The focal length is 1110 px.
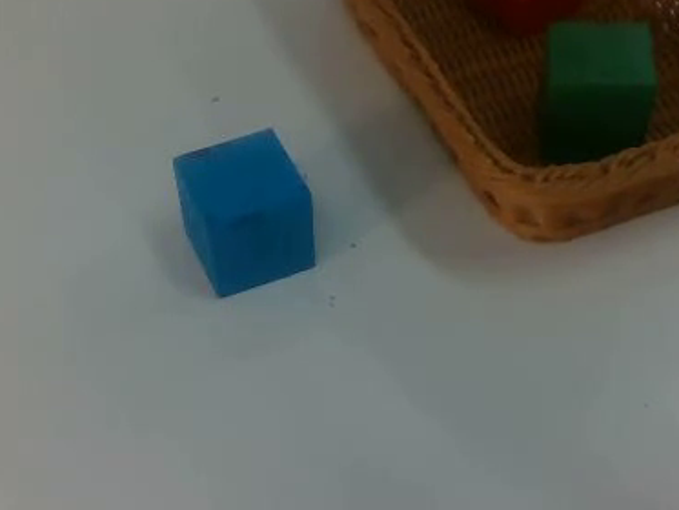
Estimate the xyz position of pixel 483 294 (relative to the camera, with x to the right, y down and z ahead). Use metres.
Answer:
(0.067, 0.018, 0.519)

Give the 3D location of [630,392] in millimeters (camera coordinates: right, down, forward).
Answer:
(125, 59, 479)

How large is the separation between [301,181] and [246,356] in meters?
0.082

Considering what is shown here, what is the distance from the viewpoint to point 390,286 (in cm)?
52.3

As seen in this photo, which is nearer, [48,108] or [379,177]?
[379,177]

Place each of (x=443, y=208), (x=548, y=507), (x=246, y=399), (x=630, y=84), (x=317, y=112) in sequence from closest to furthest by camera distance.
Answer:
(x=548, y=507) < (x=246, y=399) < (x=630, y=84) < (x=443, y=208) < (x=317, y=112)

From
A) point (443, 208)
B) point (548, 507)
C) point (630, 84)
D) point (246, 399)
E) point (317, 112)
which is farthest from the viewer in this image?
point (317, 112)

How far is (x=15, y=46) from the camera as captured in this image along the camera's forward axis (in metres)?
0.656

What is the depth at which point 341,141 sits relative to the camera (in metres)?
0.593

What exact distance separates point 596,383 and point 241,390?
0.507 ft

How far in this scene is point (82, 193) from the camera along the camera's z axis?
572 millimetres

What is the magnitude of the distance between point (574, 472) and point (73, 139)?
0.317 m

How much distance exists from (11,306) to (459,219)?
0.218m

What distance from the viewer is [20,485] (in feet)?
1.494

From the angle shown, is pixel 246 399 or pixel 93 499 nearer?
pixel 93 499

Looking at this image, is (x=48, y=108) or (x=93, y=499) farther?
(x=48, y=108)

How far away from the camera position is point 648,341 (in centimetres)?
49.7

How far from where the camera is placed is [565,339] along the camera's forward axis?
499 millimetres

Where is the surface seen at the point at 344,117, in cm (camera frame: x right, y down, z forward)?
(0.3, -7.4, 60.6)

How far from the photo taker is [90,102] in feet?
2.032

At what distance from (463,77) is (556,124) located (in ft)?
0.278

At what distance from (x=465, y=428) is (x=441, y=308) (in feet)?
0.220

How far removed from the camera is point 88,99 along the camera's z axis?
2.041 feet
